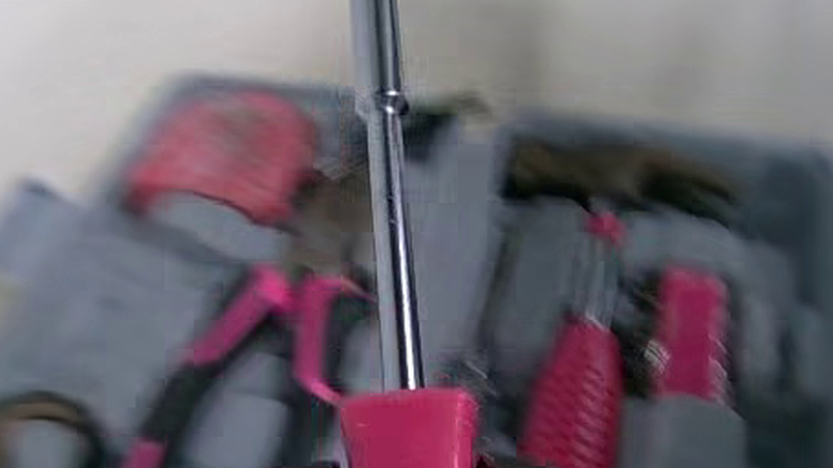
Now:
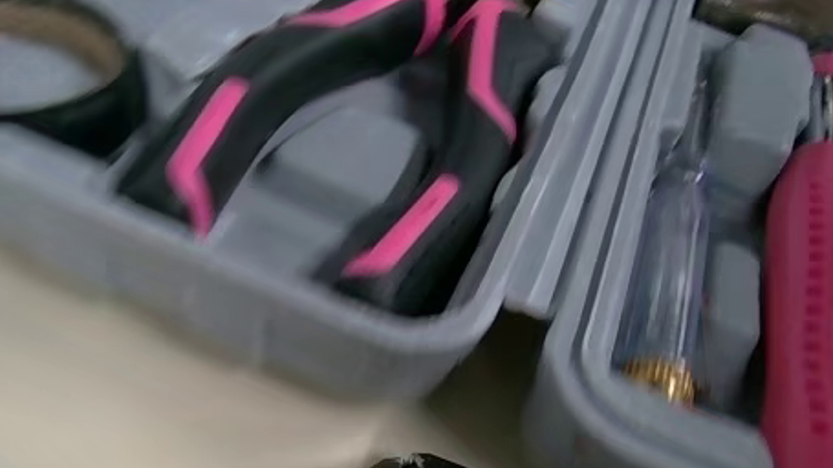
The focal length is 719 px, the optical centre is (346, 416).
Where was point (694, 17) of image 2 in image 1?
[504, 196]
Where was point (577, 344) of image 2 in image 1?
out of view
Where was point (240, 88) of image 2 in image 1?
[152, 441]
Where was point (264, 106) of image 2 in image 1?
[169, 443]
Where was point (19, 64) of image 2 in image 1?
[31, 458]
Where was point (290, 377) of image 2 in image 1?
out of view
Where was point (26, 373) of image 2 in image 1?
out of view
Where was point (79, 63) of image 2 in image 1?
[63, 442]
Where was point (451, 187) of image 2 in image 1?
hidden
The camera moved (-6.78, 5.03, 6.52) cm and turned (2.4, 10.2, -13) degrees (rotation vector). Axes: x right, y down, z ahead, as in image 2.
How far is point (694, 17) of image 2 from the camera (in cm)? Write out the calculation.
Same point in image 1: (504, 196)
Lens distortion: too large to triangulate
Depth ~ 18.6 cm
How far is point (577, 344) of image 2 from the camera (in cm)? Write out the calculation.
Same point in image 1: out of view, so can't triangulate
Depth ~ 9.4 cm
